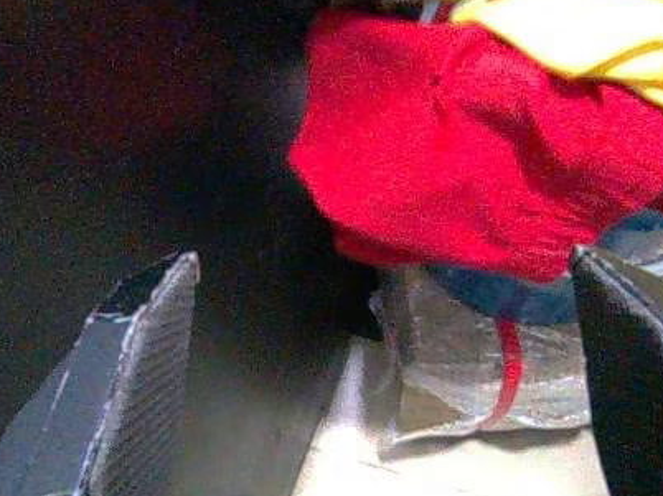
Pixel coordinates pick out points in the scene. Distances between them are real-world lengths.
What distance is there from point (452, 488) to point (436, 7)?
57.2cm

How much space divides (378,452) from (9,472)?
0.74 metres

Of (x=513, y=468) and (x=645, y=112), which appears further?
(x=513, y=468)

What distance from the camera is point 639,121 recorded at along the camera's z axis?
31.3 cm

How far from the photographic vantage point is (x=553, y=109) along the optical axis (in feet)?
1.02

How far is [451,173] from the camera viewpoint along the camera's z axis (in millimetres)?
331

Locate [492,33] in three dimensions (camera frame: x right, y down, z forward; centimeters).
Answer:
(7.4, -9.9, 31.6)

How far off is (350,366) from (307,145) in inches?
18.75

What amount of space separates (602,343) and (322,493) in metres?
0.69

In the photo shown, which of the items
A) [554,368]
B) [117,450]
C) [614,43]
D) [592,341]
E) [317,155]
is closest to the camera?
[117,450]

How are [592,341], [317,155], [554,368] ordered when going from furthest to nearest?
[554,368] > [317,155] > [592,341]

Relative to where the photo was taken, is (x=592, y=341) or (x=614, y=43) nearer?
(x=592, y=341)

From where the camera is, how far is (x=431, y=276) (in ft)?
2.03

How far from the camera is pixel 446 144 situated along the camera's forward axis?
329 millimetres

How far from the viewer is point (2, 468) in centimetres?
6.9

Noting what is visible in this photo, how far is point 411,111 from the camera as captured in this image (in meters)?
0.34

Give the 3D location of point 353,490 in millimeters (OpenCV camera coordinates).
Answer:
(24, 270, 743)

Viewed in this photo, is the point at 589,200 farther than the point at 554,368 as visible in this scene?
No

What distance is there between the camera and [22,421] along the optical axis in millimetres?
74

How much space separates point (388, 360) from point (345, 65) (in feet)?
1.62

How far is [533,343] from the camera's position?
600mm

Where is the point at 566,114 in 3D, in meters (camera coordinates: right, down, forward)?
(0.107, -0.061, 0.313)

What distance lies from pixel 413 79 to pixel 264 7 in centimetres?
8.7
